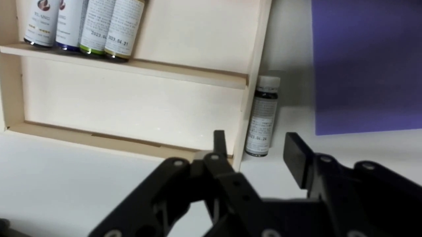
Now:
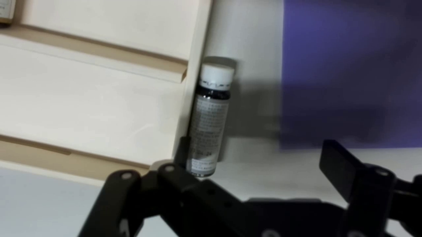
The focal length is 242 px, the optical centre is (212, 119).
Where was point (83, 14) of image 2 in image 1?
[175, 49]
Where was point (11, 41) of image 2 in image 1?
[134, 70]
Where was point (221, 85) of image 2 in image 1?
[272, 89]
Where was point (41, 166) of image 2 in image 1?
[146, 154]
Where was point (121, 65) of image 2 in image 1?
[204, 80]
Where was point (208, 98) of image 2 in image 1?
[263, 98]
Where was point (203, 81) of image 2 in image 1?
[259, 87]
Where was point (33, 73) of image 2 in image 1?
[139, 90]
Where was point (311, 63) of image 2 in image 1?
[336, 69]
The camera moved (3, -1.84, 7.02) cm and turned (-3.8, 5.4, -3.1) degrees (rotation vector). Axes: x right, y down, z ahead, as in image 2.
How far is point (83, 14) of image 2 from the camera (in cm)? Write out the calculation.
Same point in image 1: (175, 49)
Lens distortion: small
With the camera's turn undone = (175, 49) rotated by (3.8, -5.4, 3.1) degrees = (155, 27)
Parallax in x = 155 - 83 = 72 px
Pixels from centre = 155 - 212 = -57 px
Depth = (focal length · move right - pixels from centre · move ahead) / parallax = (242 · 3 - (-57) · 7.02) / 72 = (726 - (-400.14)) / 72 = 1126.14 / 72 = 15.6 cm
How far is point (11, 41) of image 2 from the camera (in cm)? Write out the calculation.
Same point in image 1: (134, 70)
Lens distortion: small
With the camera's turn undone = (134, 70) rotated by (3.8, -5.4, 3.1) degrees = (110, 46)
Parallax in x = 110 - 11 = 99 px
Pixels from centre = 110 - 212 = -102 px
Depth = (focal length · move right - pixels from centre · move ahead) / parallax = (242 · 3 - (-102) · 7.02) / 99 = (726 - (-716.04)) / 99 = 1442.04 / 99 = 14.6 cm
